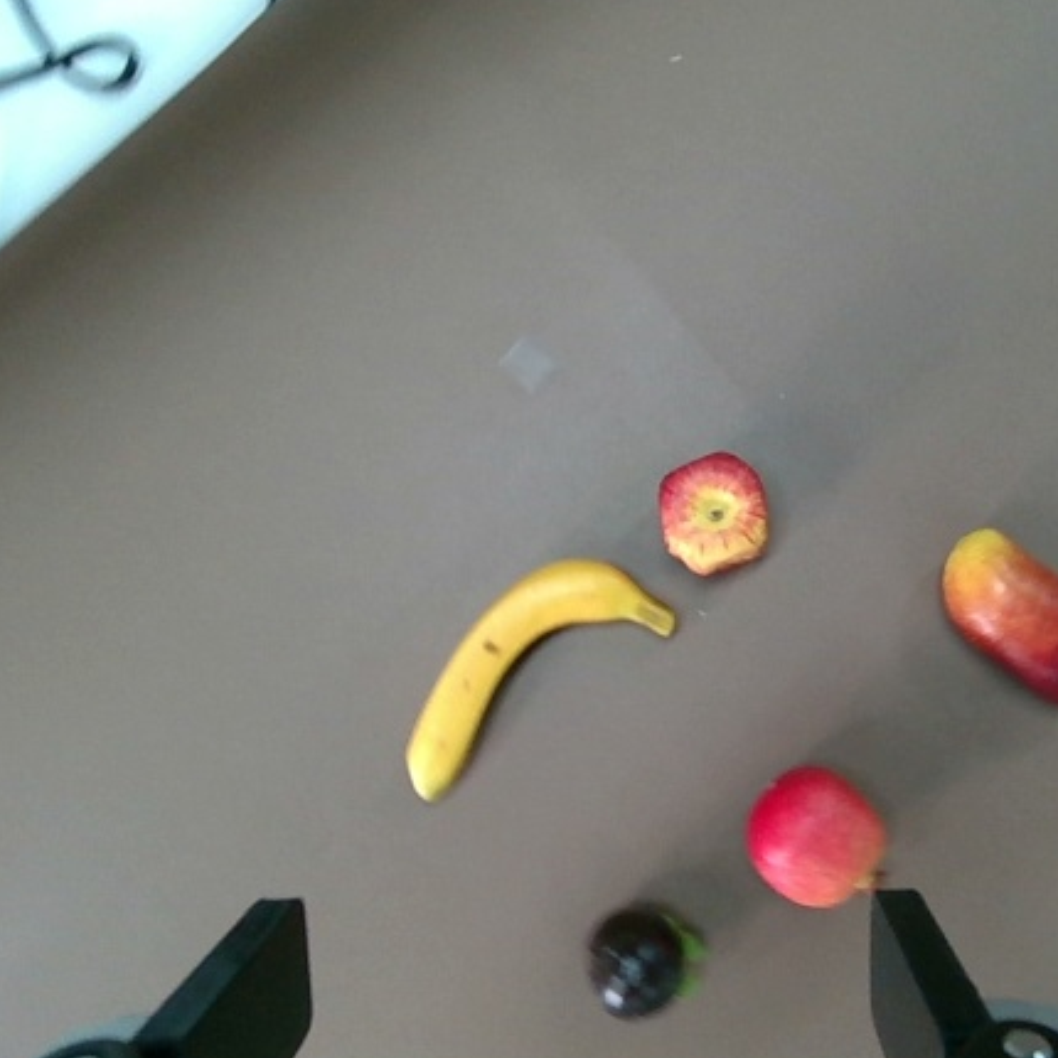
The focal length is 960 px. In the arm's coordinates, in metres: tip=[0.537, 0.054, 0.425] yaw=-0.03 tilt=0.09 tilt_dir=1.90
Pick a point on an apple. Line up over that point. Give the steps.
Apple: at (717, 513)
Going straight down, the gripper lands at: (665, 653)
Offset right in the image ≈ 0.031 m
Offset up in the image ≈ 0.084 m
Image right, in the arm's axes = (cos(yaw), sin(yaw)) = (cos(-0.03), sin(-0.03)) = (1.000, -0.030)
Image up, in the arm's axes = (-sin(yaw), cos(yaw)) = (0.030, 1.000)
Move = offset right × image right + offset up × image up = 0.031 × (1.000, -0.030) + 0.084 × (0.030, 1.000) = (0.034, 0.083) m
Goal = tip + move = (0.537, 0.054) + (0.034, 0.083) = (0.571, 0.137) m
Length of the move = √(0.034² + 0.083²) = 0.090 m
Lined up to begin with (within 0.02 m)? 0.090 ≥ 0.02, so no
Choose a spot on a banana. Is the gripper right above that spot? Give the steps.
Banana: at (493, 648)
Going straight down, the gripper lands at: (665, 653)
Offset right in the image ≈ -0.100 m
Offset up in the image ≈ 0.008 m
Image right, in the arm's axes = (cos(yaw), sin(yaw)) = (cos(-0.03), sin(-0.03)) = (1.000, -0.030)
Image up, in the arm's axes = (-sin(yaw), cos(yaw)) = (0.030, 1.000)
Move = offset right × image right + offset up × image up = -0.100 × (1.000, -0.030) + 0.008 × (0.030, 1.000) = (-0.100, 0.011) m
Goal = tip + move = (0.537, 0.054) + (-0.100, 0.011) = (0.437, 0.065) m
Length of the move = √((-0.100)² + 0.011²) = 0.101 m
Lined up (within 0.02 m)? 0.101 ≥ 0.02, so no
